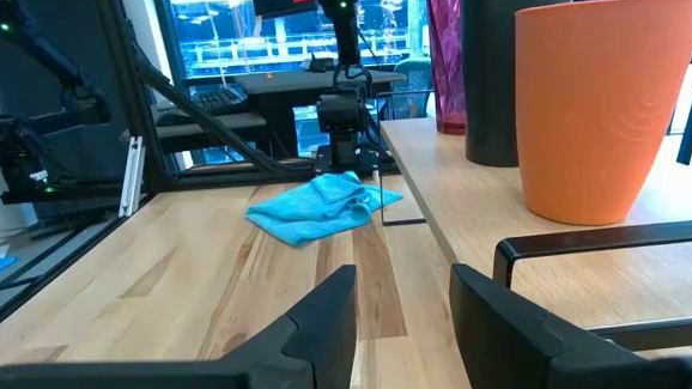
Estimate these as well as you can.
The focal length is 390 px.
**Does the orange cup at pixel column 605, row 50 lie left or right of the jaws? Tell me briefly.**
That's right.

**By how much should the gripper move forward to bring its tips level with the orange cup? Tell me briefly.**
7.5 centimetres more.

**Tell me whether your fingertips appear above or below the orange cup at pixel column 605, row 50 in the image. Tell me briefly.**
The fingertips appear below the orange cup at pixel column 605, row 50 in the image.

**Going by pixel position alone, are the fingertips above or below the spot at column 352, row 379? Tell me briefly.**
The fingertips appear above the spot at column 352, row 379 in the image.

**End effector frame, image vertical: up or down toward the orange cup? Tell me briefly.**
Camera frame says up.

